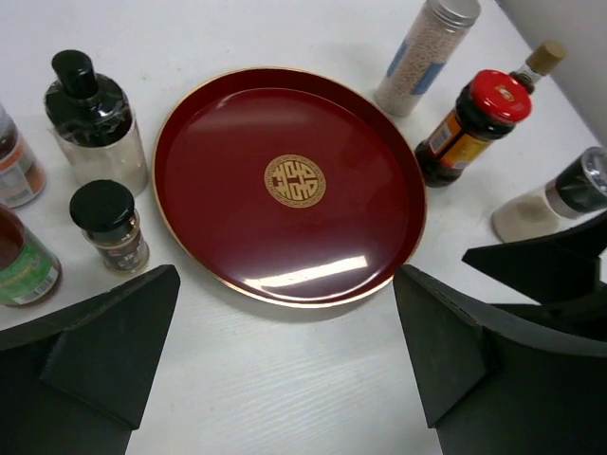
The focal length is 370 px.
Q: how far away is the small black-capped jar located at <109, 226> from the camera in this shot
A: About 9.7 inches
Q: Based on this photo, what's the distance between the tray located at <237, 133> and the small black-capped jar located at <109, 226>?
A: About 8.7 inches
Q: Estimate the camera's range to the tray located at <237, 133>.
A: About 16.9 inches
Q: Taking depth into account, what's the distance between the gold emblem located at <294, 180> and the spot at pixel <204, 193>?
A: About 4.0 inches
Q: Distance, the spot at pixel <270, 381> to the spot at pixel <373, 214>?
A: About 8.4 inches
